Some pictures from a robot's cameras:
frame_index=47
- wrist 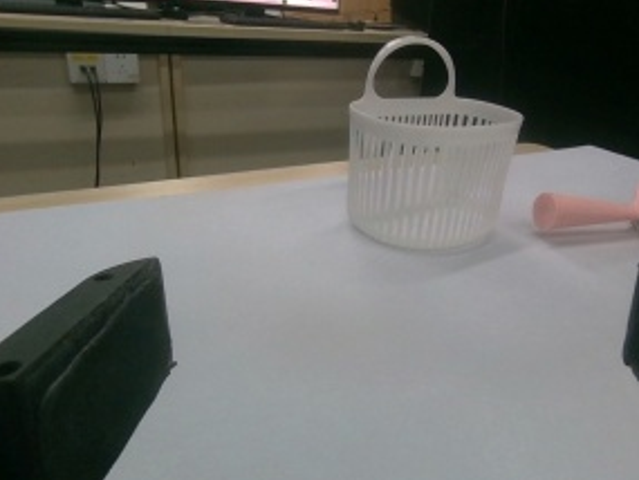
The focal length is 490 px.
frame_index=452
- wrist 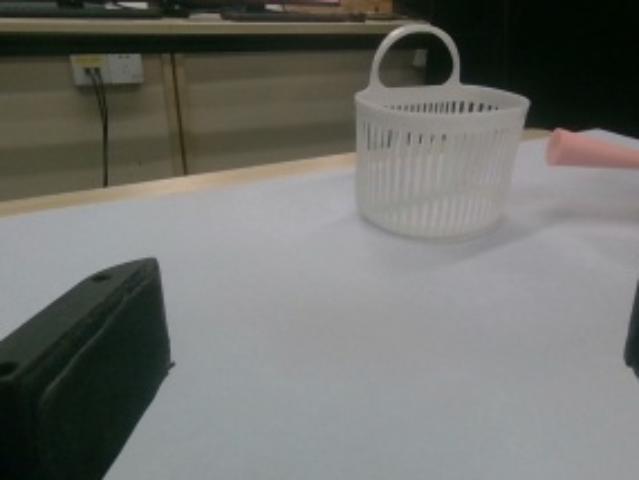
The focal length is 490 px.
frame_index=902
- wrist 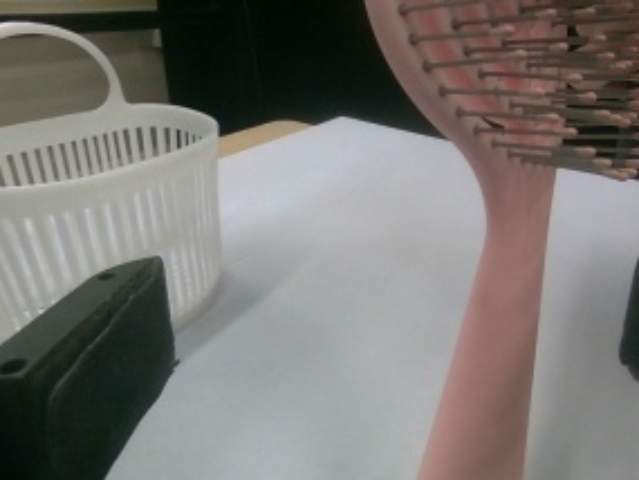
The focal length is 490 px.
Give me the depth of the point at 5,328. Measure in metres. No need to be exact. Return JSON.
{"value_m": 0.23}
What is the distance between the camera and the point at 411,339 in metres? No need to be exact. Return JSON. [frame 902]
{"value_m": 0.26}
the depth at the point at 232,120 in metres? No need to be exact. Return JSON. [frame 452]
{"value_m": 1.58}
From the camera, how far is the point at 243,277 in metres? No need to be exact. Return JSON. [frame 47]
{"value_m": 0.32}
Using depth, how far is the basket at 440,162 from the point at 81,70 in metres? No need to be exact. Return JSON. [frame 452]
{"value_m": 1.24}
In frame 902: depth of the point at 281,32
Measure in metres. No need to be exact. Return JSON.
{"value_m": 1.31}
